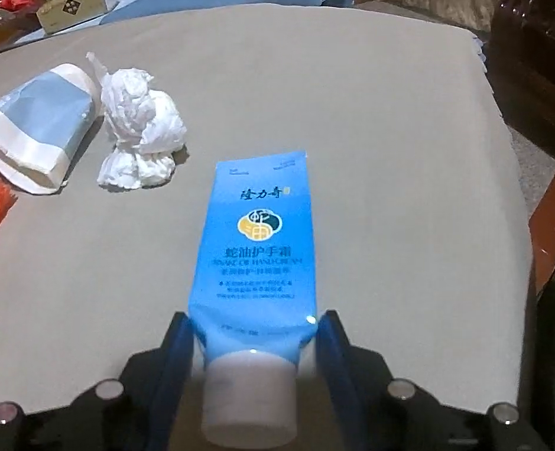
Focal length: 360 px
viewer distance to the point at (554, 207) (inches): 30
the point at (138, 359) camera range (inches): 3
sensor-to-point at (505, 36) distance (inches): 32
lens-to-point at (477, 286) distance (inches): 5
